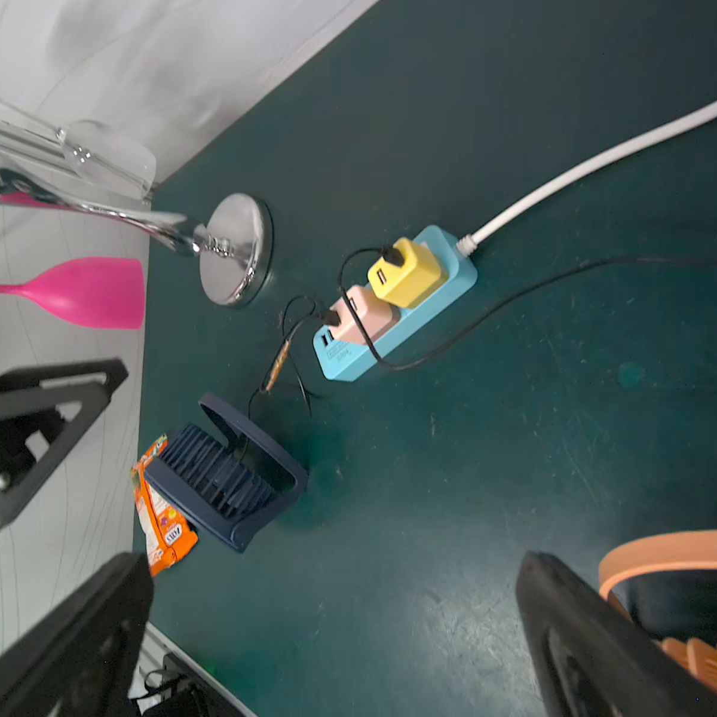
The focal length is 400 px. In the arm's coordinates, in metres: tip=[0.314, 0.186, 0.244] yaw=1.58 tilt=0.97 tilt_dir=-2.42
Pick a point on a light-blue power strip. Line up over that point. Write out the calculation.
Light-blue power strip: at (346, 359)
Going straight down, the gripper lands at: (567, 498)
Error right in the image ≈ -0.162 m
Error up in the image ≈ 0.102 m
Image right, in the arm's axes = (cos(yaw), sin(yaw)) = (cos(1.58), sin(1.58)) = (-0.009, 1.000)
Image up, in the arm's axes = (-sin(yaw), cos(yaw)) = (-1.000, -0.009)
Move = error right × image right + error up × image up = -0.162 × (-0.009, 1.000) + 0.102 × (-1.000, -0.009) = (-0.101, -0.163) m
Goal = tip + move = (0.314, 0.186) + (-0.101, -0.163) = (0.213, 0.023) m
Distance to move = √((-0.101)² + (-0.163)²) = 0.192 m
Lined up to begin with (within 0.02 m)? 0.192 ≥ 0.02, so no
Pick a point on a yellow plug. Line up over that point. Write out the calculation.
Yellow plug: at (406, 285)
Going straight down, the gripper lands at: (567, 498)
Error right in the image ≈ -0.074 m
Error up in the image ≈ 0.137 m
Image right, in the arm's axes = (cos(yaw), sin(yaw)) = (cos(1.58), sin(1.58)) = (-0.009, 1.000)
Image up, in the arm's axes = (-sin(yaw), cos(yaw)) = (-1.000, -0.009)
Move = error right × image right + error up × image up = -0.074 × (-0.009, 1.000) + 0.137 × (-1.000, -0.009) = (-0.136, -0.075) m
Goal = tip + move = (0.314, 0.186) + (-0.136, -0.075) = (0.178, 0.111) m
Distance to move = √((-0.136)² + (-0.075)²) = 0.155 m
Lined up to begin with (within 0.02 m)? 0.155 ≥ 0.02, so no
